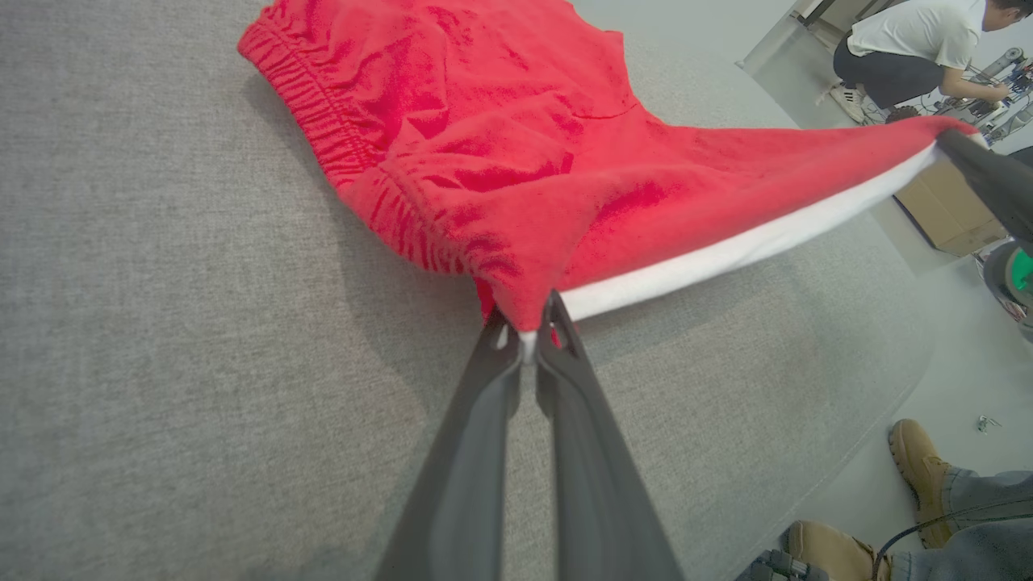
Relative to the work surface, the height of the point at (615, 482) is 94 millimetres.
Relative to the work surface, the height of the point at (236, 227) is 0 millimetres.
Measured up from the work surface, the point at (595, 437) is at 90 millimetres.
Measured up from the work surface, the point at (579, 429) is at 88 millimetres.
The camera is 148 millimetres above the work surface.
